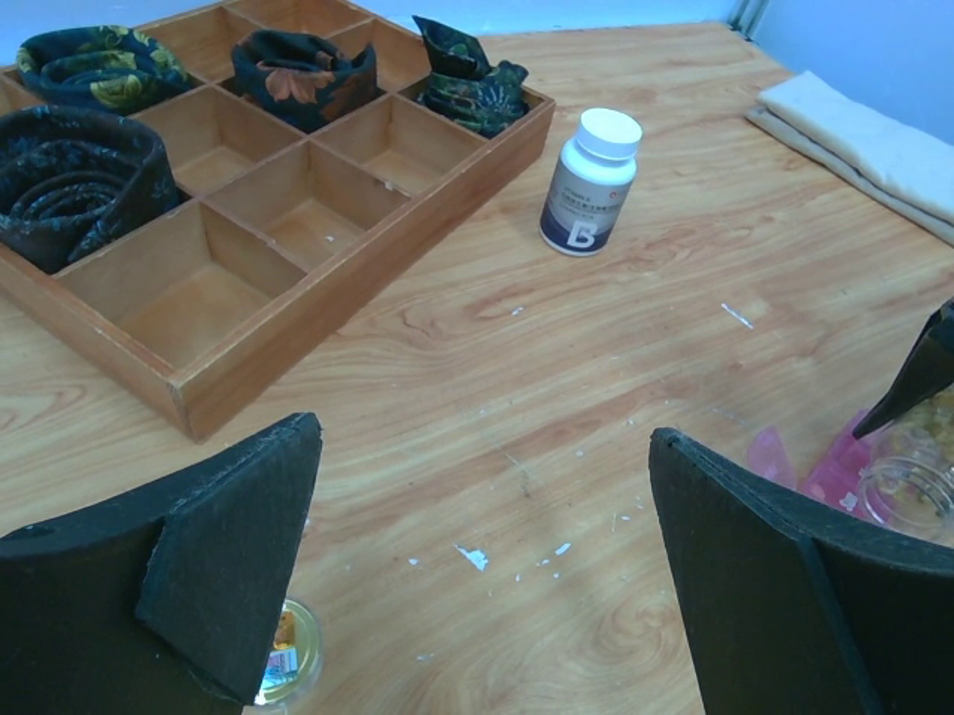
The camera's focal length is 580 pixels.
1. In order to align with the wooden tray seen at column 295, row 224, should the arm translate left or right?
Left
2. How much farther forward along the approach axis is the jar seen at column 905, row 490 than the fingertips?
Approximately 1.8 in
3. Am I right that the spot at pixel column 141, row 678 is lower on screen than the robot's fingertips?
Yes
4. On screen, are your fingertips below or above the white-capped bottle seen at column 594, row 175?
Below
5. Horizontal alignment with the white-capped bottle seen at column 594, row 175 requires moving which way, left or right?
Right
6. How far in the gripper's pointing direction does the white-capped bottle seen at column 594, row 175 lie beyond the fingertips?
Approximately 9.4 in
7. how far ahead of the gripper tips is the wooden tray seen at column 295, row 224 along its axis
Approximately 8.8 in
